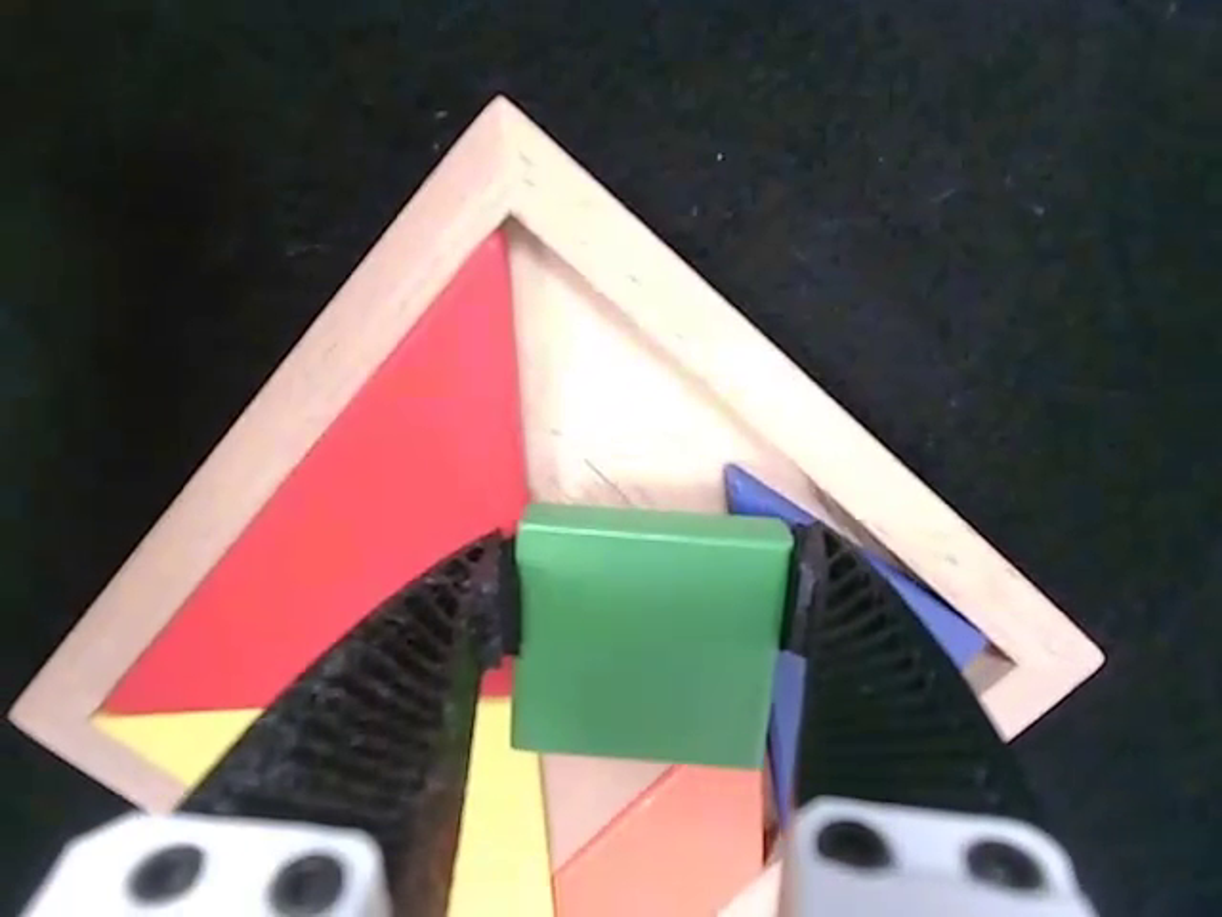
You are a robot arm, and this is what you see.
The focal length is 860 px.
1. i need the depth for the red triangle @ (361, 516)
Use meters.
Roughly 0.125 meters from the viewpoint.
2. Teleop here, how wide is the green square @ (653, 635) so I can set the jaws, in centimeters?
I'd say 3.6 centimeters.
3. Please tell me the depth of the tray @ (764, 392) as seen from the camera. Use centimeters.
That's 12.4 centimeters.
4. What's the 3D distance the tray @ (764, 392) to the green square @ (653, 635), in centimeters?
The distance is about 3.8 centimeters.
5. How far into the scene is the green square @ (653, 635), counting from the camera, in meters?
Around 0.120 meters.
